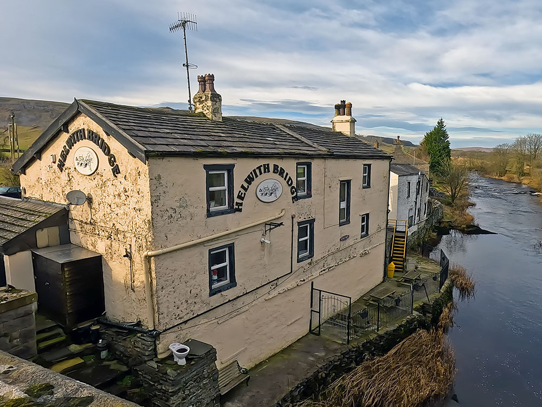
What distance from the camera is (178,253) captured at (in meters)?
8.62

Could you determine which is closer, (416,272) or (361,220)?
(361,220)

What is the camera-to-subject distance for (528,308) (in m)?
18.9

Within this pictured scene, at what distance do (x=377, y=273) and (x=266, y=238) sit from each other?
9.46 metres

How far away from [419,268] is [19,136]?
6952cm

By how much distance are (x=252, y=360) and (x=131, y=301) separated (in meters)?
4.45

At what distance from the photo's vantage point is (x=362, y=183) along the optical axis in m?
16.1

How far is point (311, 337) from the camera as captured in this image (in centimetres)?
1324

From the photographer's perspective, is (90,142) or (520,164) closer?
(90,142)

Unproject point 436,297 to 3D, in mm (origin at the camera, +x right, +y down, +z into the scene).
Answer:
(8012, 4565, 17547)

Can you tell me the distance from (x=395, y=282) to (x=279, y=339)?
30.8ft

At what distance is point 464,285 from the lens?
69.6 feet

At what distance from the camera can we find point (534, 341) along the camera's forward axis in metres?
16.0

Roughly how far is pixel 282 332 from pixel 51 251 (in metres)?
7.37

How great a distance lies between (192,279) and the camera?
29.5 feet

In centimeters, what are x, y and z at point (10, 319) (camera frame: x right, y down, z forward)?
(-474, 211, 657)

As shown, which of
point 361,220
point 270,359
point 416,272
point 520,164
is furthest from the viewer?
point 520,164

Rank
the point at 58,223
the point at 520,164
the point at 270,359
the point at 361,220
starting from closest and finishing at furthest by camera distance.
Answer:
the point at 58,223, the point at 270,359, the point at 361,220, the point at 520,164

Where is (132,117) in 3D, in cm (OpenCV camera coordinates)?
(-369, -229, 964)

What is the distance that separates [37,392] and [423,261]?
77.4 ft

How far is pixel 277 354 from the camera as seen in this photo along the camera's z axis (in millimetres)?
11961

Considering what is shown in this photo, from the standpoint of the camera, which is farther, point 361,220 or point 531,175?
point 531,175

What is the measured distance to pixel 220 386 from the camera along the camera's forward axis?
955cm
